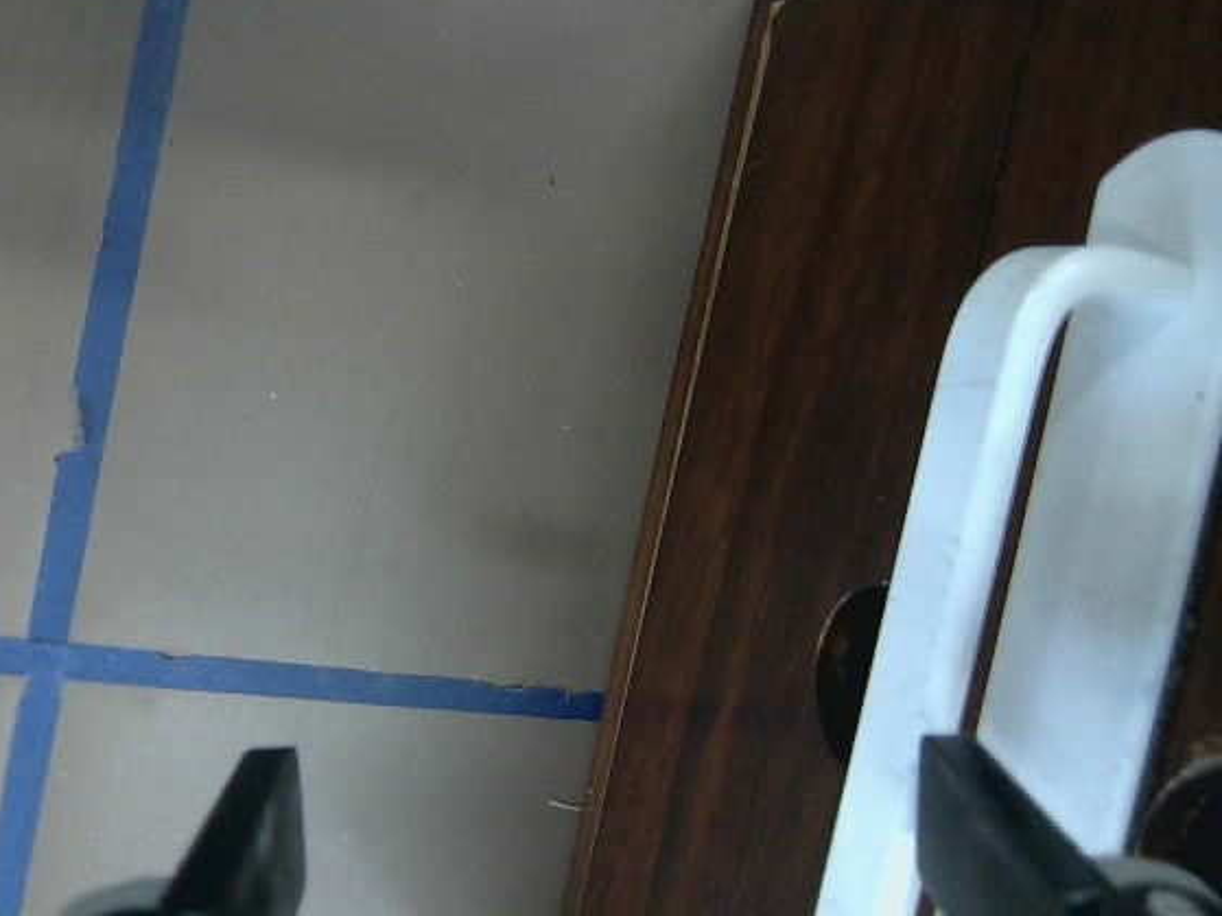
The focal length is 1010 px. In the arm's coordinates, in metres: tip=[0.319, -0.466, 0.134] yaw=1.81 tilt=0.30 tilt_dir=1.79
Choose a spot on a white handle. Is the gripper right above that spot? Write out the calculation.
White handle: at (1142, 287)
Spot straight below the gripper: (428, 553)
Error right in the image ≈ 0.073 m
Error up in the image ≈ 0.075 m
Image right, in the arm's axes = (cos(yaw), sin(yaw)) = (cos(1.81), sin(1.81)) = (-0.237, 0.972)
Image up, in the arm's axes = (-sin(yaw), cos(yaw)) = (-0.972, -0.237)
Move = error right · image right + error up · image up = 0.073 · (-0.237, 0.972) + 0.075 · (-0.972, -0.237) = (-0.090, 0.053) m
Target = tip + move = (0.319, -0.466) + (-0.090, 0.053) = (0.229, -0.413) m
Distance to move = √((-0.090)² + 0.053²) = 0.104 m
Lined up (within 0.02 m)? 0.104 ≥ 0.02, so no
